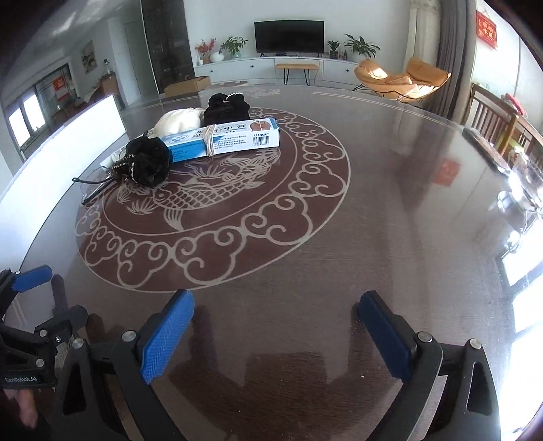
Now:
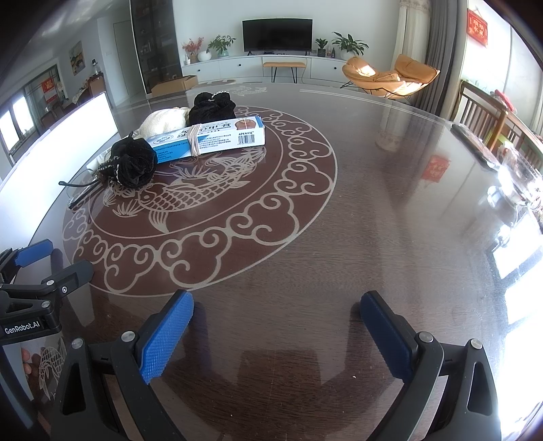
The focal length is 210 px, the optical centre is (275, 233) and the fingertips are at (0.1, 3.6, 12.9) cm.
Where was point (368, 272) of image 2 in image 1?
[379, 273]
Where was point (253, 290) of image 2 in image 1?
[266, 288]
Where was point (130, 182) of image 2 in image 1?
[145, 180]
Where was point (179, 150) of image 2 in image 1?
[194, 150]
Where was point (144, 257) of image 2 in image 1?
[158, 254]
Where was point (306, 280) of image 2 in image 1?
[319, 280]
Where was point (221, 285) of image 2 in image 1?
[234, 283]
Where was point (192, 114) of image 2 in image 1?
[206, 115]
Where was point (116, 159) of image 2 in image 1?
[131, 157]
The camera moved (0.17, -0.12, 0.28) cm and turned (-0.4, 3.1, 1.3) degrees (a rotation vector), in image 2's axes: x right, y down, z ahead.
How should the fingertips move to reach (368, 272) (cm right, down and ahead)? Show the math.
Match in image 1: (379, 273)
Lens distortion: too large to triangulate
Depth ≈ 12.7 cm
Right of the camera ≈ 6.2 cm
Down from the camera ≈ 2.6 cm
Offset = (right, down, depth) − fingertips = (6.2, 2.6, 12.7) − (0.1, 3.6, 12.9) = (6.1, -1.0, -0.2) cm
Would closing now pinch that exact spot? no
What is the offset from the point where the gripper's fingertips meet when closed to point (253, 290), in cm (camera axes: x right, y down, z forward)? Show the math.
Match in image 1: (266, 288)
Lens distortion: small
Corrected for the turn = (266, 288) rotated by (0.4, -3.1, -1.3) degrees = (256, 287)
Parallax in x = 256 − 253 = 3 px, too small to triangulate
Depth ≈ 12.3 cm
Right of the camera ≈ -1.3 cm
Down from the camera ≈ 3.5 cm
Offset = (right, down, depth) − fingertips = (-1.3, 3.5, 12.3) − (0.1, 3.6, 12.9) = (-1.4, -0.1, -0.6) cm
Would closing now pinch that exact spot? yes
